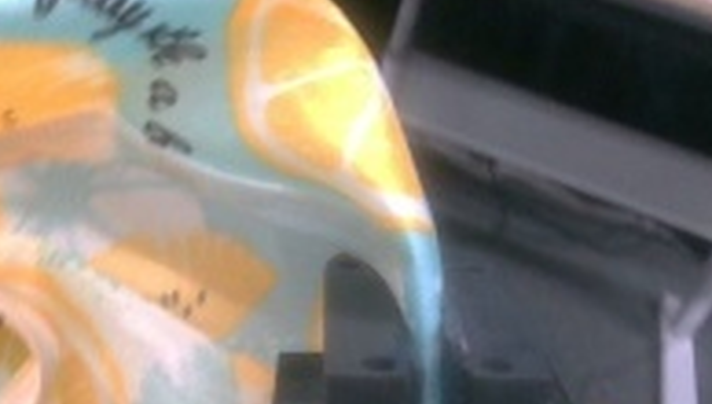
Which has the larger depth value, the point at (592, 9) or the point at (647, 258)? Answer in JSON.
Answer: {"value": "point at (647, 258)"}
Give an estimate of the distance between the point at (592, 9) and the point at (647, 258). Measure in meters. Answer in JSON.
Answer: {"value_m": 1.13}
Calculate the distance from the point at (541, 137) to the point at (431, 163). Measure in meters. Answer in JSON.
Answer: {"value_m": 0.46}
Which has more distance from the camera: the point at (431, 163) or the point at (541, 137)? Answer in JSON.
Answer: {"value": "point at (431, 163)"}
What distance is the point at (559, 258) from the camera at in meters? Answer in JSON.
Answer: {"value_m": 1.83}
